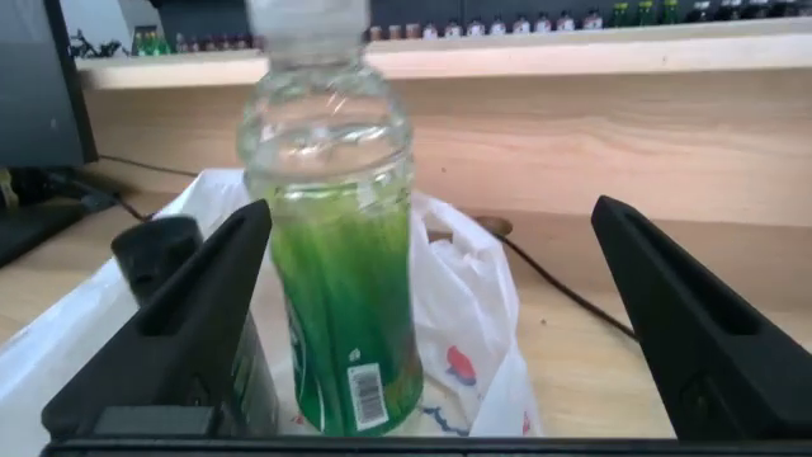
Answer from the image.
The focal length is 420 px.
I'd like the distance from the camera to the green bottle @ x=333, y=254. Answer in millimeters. approximately 172 mm
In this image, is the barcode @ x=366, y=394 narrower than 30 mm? yes
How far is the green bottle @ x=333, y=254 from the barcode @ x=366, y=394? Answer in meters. approximately 0.080 m
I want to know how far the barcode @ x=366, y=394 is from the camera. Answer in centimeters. approximately 20.6 cm
